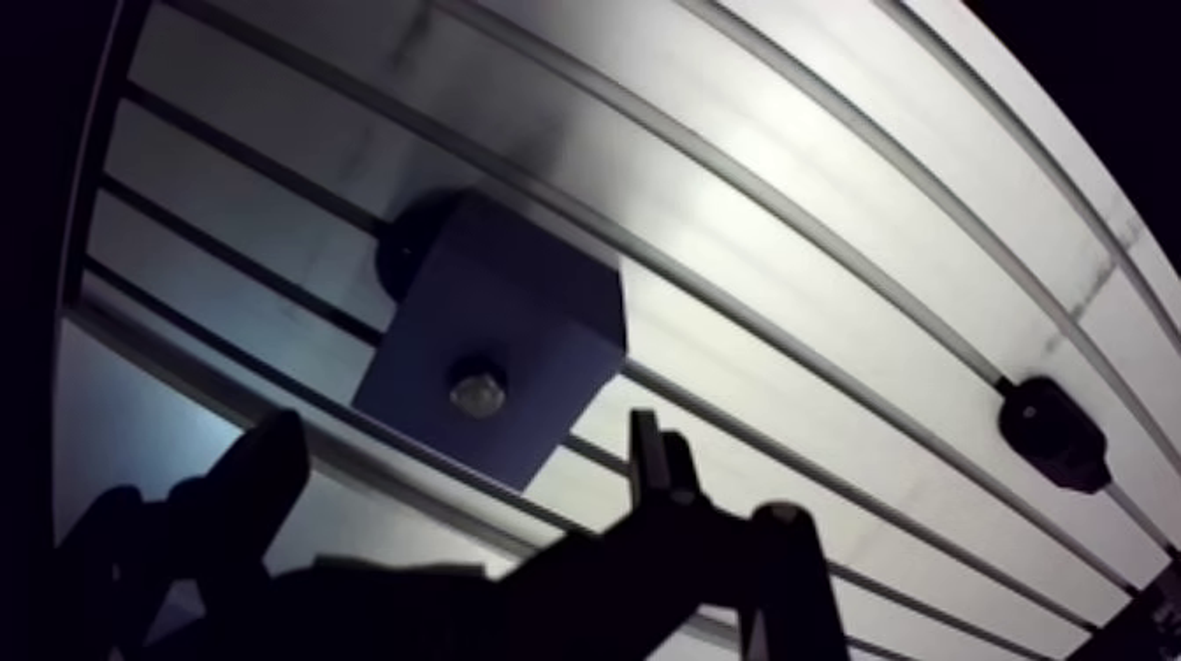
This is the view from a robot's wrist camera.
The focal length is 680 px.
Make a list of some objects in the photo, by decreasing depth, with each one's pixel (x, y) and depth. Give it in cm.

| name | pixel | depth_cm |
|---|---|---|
| black plastic part | [1039, 419] | 30.7 |
| blue box | [491, 285] | 21.7 |

